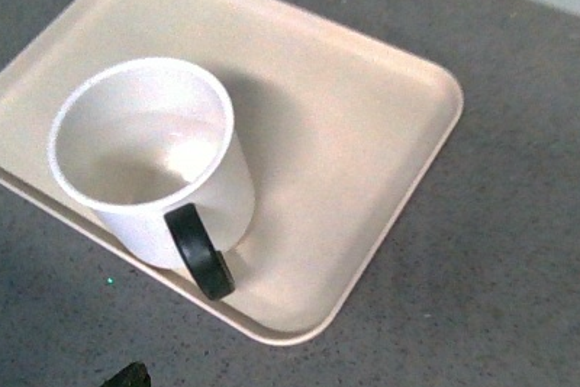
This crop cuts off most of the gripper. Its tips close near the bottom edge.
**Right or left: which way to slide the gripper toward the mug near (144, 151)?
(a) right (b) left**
b

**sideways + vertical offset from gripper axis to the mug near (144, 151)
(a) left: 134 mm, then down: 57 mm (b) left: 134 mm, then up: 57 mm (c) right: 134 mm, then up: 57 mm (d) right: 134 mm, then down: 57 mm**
a

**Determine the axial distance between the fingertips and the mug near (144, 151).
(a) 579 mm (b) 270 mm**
b

